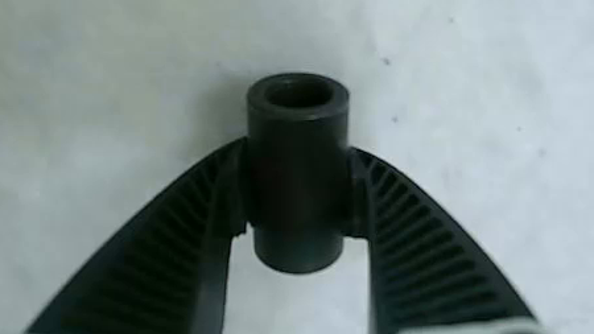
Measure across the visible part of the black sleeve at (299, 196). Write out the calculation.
Actual size ≈ 4.0 cm
Opposite edges: (299, 73), (299, 273)
Apparent size = 273 − 73 = 200 px
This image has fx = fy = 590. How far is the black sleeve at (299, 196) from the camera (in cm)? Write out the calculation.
Depth = focal length × actual size / apparent size = 590 × 4.0 / 200 = 11.8 cm
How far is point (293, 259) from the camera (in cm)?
11.9
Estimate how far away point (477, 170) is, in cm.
12.8
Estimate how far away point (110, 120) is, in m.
0.12
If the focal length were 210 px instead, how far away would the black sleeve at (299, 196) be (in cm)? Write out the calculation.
Depth = focal length × actual size / apparent size = 210 × 4.0 / 200 = 4.2 cm
